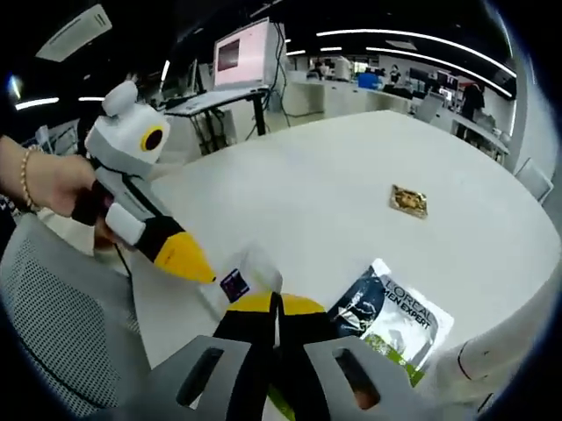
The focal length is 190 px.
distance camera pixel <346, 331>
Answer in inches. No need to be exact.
5

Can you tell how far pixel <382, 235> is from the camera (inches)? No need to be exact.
8

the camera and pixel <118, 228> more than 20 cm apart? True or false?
false

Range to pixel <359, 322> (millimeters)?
125

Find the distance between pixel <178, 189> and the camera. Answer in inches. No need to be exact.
13

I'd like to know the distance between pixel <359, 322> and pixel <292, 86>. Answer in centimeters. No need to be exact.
362

